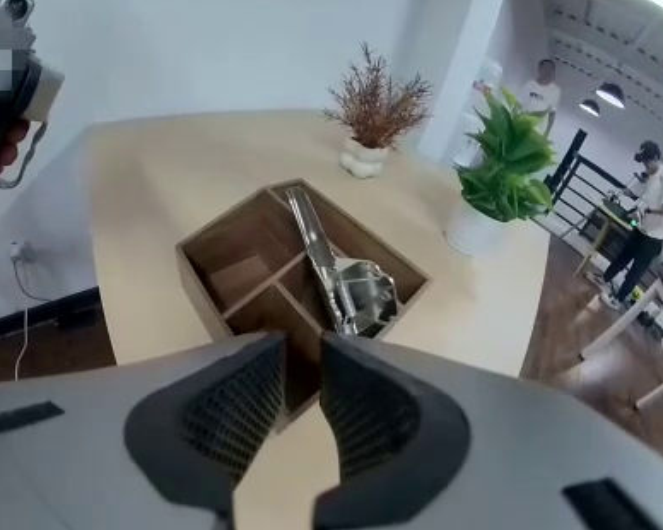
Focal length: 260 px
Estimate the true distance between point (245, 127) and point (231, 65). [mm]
235 millimeters.

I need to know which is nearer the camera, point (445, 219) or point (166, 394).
Point (166, 394).

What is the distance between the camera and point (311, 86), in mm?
887 millimeters.

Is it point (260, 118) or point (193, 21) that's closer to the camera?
Point (193, 21).

